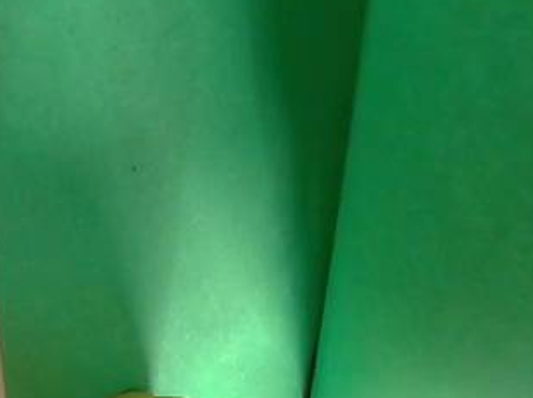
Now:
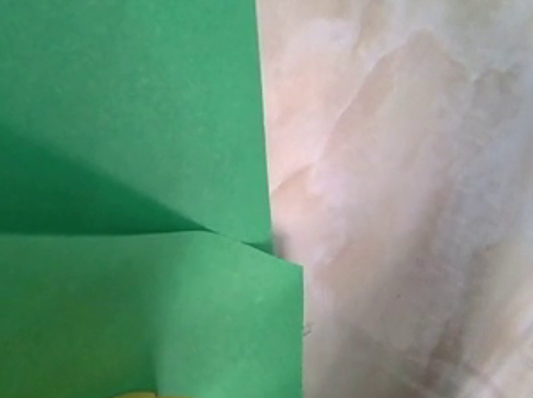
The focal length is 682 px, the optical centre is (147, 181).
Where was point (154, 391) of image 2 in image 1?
moved
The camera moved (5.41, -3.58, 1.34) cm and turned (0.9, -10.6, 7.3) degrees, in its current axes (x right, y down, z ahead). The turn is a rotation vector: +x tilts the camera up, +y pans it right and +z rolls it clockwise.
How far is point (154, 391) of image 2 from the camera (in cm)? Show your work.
Match in image 1: it moved, so can't triangulate
Estimated depth ~ 9.1 cm
